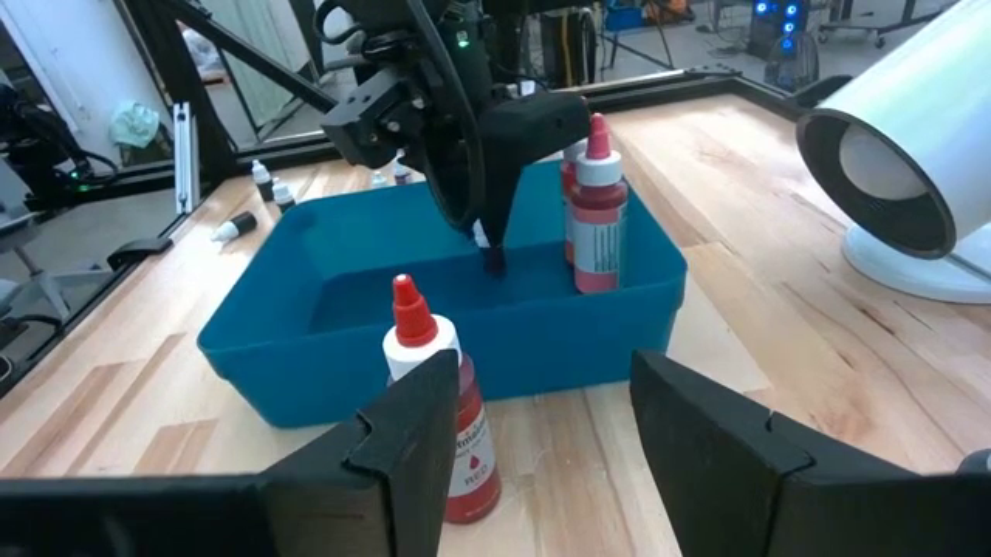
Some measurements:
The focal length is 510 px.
Making a collage where they overlap and the real depth order is kept, which of the red-capped bottle at pixel <421, 334> or the red bottle at pixel <600, 195> goes in front?
=> the red-capped bottle
Which direction, right or left, would you tug the blue bin at pixel <301, 322> to get it farther from the middle of the image?
=> left
Suppose the red-capped bottle at pixel <421, 334> and the red bottle at pixel <600, 195> swapped spots. In the image, which side of the red bottle at pixel <600, 195> would the red-capped bottle at pixel <421, 334> then be on: left or right?
=> right
If fog creeps into the image from the top edge, which of the red-capped bottle at pixel <421, 334> or the red bottle at pixel <600, 195> is swallowed first?
=> the red bottle
Which way, left or right, would the red-capped bottle at pixel <421, 334> travel in the picture if someone kicked it straight at the red bottle at pixel <600, 195>?
=> right
If this photo were rotated 180 degrees, which would then sit nearer the top edge, the red-capped bottle at pixel <421, 334> or the red bottle at pixel <600, 195>?
=> the red-capped bottle
